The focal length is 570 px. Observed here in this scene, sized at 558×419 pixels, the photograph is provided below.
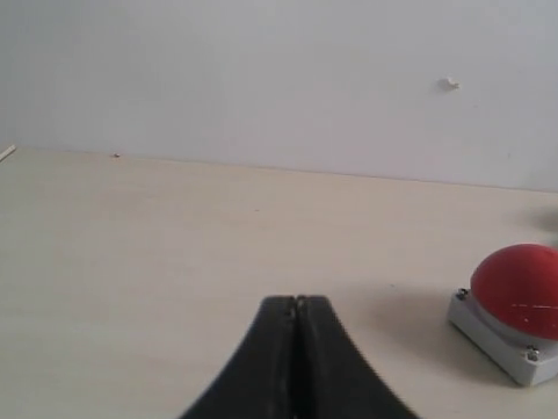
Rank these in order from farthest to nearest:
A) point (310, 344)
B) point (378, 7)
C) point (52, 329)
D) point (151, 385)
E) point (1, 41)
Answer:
point (1, 41) → point (378, 7) → point (52, 329) → point (151, 385) → point (310, 344)

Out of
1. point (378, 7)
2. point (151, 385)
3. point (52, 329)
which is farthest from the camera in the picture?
point (378, 7)

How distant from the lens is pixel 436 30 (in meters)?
0.60

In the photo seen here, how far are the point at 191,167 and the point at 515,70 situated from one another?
1.274 ft

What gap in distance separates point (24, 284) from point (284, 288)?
0.21 m

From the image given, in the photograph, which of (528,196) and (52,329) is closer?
(52,329)

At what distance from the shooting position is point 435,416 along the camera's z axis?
379mm

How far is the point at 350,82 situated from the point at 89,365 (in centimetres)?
40.5

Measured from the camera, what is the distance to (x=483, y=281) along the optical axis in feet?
1.40

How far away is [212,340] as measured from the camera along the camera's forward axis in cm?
43.0

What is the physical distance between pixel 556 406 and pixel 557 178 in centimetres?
37.2

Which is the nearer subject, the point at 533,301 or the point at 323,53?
the point at 533,301

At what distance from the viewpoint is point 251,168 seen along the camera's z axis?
706 millimetres

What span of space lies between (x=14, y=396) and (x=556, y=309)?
0.36 metres

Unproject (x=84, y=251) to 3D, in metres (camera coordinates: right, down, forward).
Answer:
(-0.176, 0.037, 0.525)

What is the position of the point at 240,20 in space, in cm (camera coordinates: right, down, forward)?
(-4.1, -20.5, 61.3)

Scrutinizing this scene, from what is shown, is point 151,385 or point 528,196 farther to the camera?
point 528,196

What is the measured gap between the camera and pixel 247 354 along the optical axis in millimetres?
92

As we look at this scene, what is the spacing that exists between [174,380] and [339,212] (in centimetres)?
28.6

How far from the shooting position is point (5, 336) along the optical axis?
1.391 feet

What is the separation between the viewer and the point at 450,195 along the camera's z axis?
67.4 centimetres

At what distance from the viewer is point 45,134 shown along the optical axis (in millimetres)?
706

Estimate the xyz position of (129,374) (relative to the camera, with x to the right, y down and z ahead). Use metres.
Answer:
(-0.101, 0.111, 0.397)
